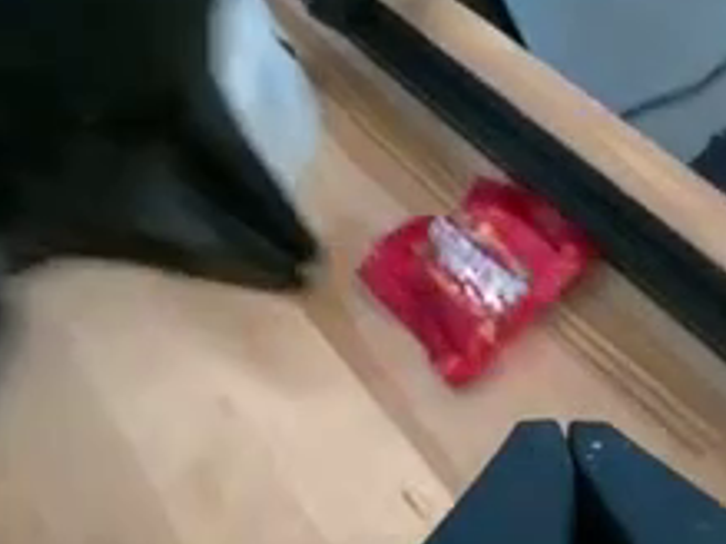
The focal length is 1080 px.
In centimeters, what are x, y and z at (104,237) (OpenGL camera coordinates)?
(-5.8, 0.8, -25.2)

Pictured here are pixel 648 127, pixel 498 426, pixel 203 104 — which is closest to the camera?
pixel 203 104

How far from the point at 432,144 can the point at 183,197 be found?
0.20 meters

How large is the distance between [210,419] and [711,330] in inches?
7.77

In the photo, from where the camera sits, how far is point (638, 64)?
61.84 inches

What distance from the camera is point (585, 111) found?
1.360 feet

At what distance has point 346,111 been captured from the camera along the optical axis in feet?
1.59

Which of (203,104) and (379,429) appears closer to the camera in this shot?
(203,104)

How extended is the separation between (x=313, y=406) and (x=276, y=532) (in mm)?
49

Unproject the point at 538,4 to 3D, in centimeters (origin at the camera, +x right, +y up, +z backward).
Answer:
(28.8, 43.2, -172.8)

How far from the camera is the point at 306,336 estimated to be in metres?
0.43

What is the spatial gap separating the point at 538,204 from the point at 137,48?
20.0cm

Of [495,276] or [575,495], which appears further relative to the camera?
[495,276]

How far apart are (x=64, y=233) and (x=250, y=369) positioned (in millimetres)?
190

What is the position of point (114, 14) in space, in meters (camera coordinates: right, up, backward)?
(-0.049, 0.051, -0.222)

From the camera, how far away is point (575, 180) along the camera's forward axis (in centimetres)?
38.7

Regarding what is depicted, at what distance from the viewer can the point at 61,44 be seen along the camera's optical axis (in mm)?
229

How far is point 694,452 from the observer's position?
1.076ft

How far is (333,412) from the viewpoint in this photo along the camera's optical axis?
403 millimetres

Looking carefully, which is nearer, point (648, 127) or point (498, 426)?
point (498, 426)

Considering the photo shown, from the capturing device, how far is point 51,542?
1.425 ft

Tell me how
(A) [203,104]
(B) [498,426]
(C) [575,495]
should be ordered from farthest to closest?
(B) [498,426]
(A) [203,104]
(C) [575,495]
